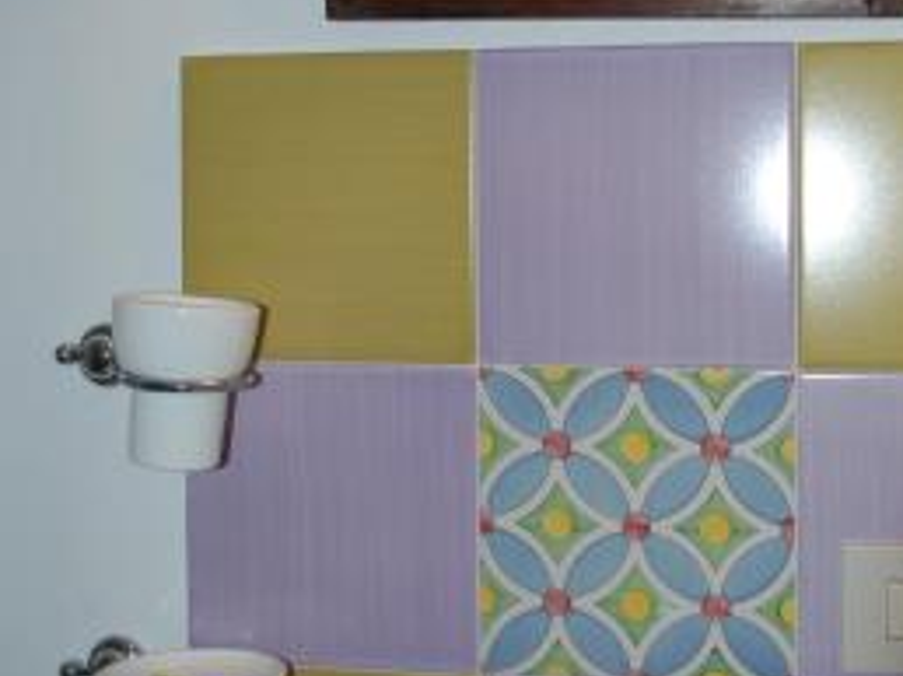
So how far away from us is the white ceramic cup in this picture? -> approximately 1.43 m
Find the true width of the white ceramic cup. -> approximately 0.07 m
longest dimension the white ceramic cup -> approximately 0.11 m
